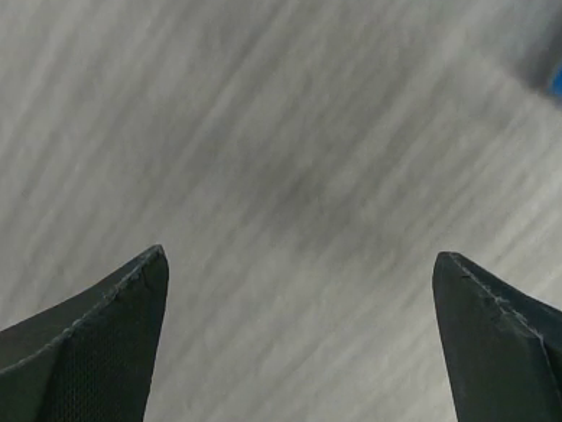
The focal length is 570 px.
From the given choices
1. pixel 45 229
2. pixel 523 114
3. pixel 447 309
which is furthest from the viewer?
pixel 45 229

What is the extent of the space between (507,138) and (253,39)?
0.262 feet

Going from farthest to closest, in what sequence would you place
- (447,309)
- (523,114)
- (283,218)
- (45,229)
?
(45,229), (283,218), (523,114), (447,309)

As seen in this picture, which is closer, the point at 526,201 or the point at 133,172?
the point at 526,201

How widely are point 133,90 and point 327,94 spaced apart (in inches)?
2.48

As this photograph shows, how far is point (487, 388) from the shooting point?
4.15 inches

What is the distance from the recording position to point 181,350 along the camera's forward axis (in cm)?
20.8

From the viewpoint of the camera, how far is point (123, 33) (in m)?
0.179

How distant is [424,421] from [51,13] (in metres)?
0.181

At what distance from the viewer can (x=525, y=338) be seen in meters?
0.088

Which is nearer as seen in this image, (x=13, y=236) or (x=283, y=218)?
(x=283, y=218)

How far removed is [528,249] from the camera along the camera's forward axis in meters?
0.165

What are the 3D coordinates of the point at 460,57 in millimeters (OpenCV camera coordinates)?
(50, -43, 155)

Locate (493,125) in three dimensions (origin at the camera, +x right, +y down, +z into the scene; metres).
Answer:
(0.061, -0.025, 0.157)

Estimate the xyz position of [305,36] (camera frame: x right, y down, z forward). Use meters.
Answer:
(0.007, -0.051, 0.164)

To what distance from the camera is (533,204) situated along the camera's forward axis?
0.527 ft

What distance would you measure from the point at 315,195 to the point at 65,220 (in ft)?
0.298

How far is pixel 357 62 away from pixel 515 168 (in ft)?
0.180

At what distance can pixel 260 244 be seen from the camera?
18.7 cm

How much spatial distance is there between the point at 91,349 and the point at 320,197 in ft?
0.313

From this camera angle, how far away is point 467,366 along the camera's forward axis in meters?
0.119

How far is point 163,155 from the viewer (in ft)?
0.614

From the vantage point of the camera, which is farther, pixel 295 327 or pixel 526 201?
pixel 295 327
